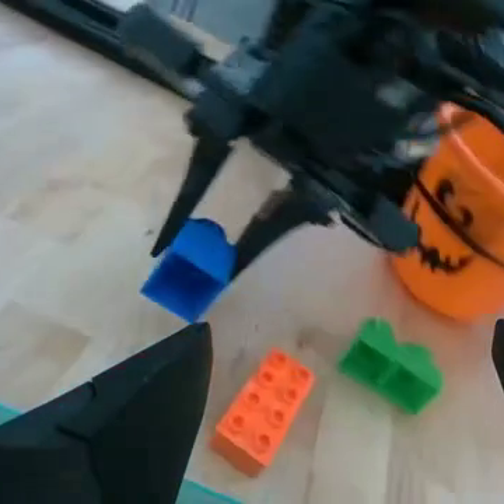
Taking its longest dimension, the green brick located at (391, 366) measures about 6 cm.
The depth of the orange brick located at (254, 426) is 23 cm.
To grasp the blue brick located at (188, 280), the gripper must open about 3 cm.
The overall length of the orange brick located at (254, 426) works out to 6 cm.
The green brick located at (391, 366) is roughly 4 cm across.
